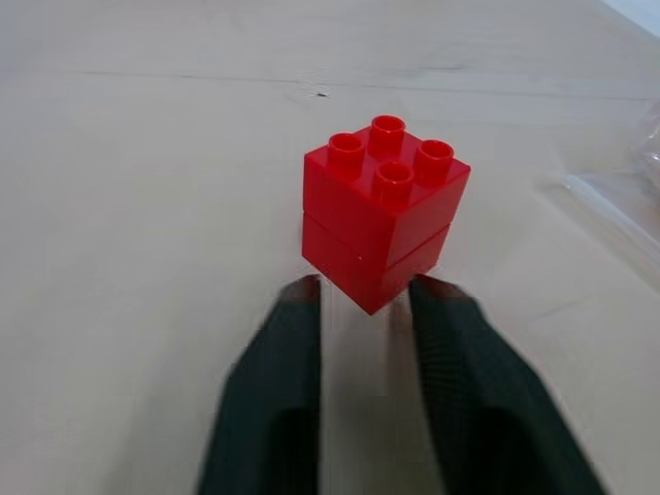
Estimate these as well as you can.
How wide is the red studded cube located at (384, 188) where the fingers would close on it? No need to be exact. 4 centimetres
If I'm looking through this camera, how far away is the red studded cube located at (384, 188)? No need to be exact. 8 centimetres
